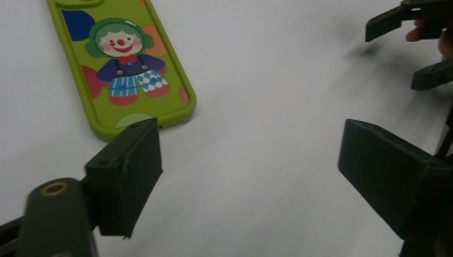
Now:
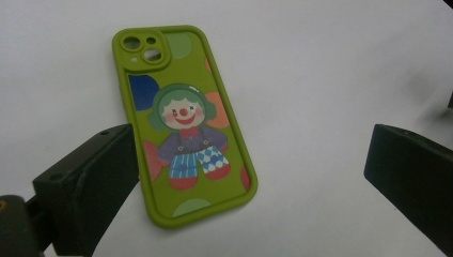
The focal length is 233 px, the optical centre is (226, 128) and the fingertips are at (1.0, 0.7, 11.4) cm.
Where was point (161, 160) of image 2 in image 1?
[101, 81]
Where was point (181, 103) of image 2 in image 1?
[118, 35]
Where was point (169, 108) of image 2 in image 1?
[106, 39]
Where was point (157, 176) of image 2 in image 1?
[97, 94]
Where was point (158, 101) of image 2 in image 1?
[94, 33]
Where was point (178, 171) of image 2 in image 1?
[119, 91]
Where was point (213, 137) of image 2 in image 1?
[151, 63]
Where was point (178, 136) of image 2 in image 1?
[117, 62]
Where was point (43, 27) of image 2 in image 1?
out of view
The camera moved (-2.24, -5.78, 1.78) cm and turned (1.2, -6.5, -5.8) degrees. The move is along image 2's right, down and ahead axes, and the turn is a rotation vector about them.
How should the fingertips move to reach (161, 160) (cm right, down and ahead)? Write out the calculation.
Match in image 1: (101, 81)
Lens distortion: small
Corrected for the turn = (101, 81) rotated by (-1.2, 6.5, 5.8) degrees = (138, 78)
Shift in y = 78 - 160 = -82 px
Pixels from centre = 78 - 128 = -50 px
Depth = (focal length · move down - pixels from centre · move ahead) / shift = (233 · (-5.78) - (-50) · 1.78) / (-82) = (-1346.74 - (-89)) / (-82) = -1257.74 / (-82) = 15.3 cm
Right of the camera = (x - centre x) · depth / focal length = (161 - 226) · 15.3 / 233 = -4.3 cm
Down from the camera = (y - centre y) · depth / focal length = (160 - 128) · 15.3 / 233 = 2.1 cm
Offset = (right, down, depth) - fingertips = (-4.3, 2.1, 15.3) - (1.0, 0.7, 11.4) = (-5.3, 1.4, 3.9) cm
Between the fingers? no
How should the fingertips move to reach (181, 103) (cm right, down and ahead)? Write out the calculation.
Match in image 1: (118, 35)
Lens distortion: small
Corrected for the turn = (118, 35) rotated by (-1.2, 6.5, 5.8) degrees = (158, 36)
Shift in y = 36 - 103 = -67 px
Pixels from centre = 36 - 128 = -92 px
Depth = (focal length · move down - pixels from centre · move ahead) / shift = (233 · (-5.78) - (-92) · 1.78) / (-67) = (-1346.74 - (-163.76)) / (-67) = -1182.98 / (-67) = 17.7 cm
Right of the camera = (x - centre x) · depth / focal length = (181 - 226) · 17.7 / 233 = -3.4 cm
Down from the camera = (y - centre y) · depth / focal length = (103 - 128) · 17.7 / 233 = -1.9 cm
Offset = (right, down, depth) - fingertips = (-3.4, -1.9, 17.7) - (1.0, 0.7, 11.4) = (-4.4, -2.6, 6.3) cm
Between the fingers? no
